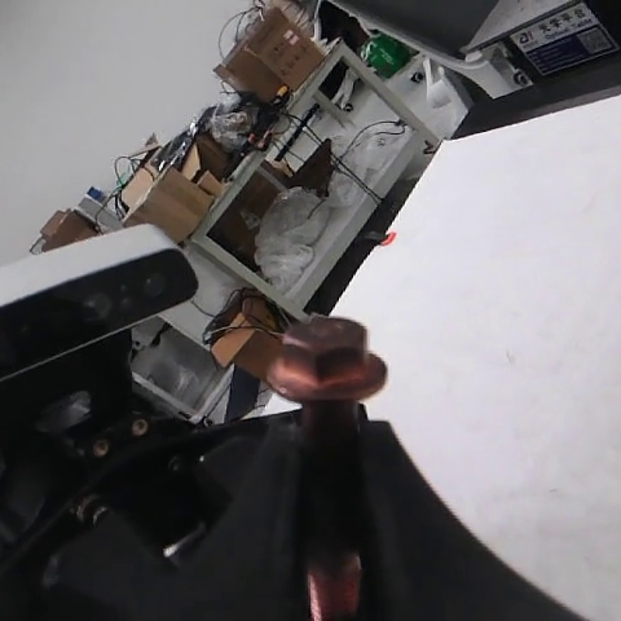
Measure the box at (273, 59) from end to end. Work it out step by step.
Real size ≈ 29.2 cm
Opposite edges: (247, 90), (300, 29)
Size in pixels = sqrt((300 - 247)^2 + (90 - 29)^2) = 81 px
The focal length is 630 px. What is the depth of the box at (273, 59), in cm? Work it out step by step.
Depth = focal length * real size / size in pixels = 630 * 29.2 / 81 = 227.1 cm
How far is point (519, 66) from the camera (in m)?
0.782
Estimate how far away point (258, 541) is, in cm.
8.0
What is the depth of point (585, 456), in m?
0.372
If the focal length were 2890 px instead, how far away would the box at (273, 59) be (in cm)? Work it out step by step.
Depth = focal length * real size / size in pixels = 2890 * 29.2 / 81 = 1041.8 cm
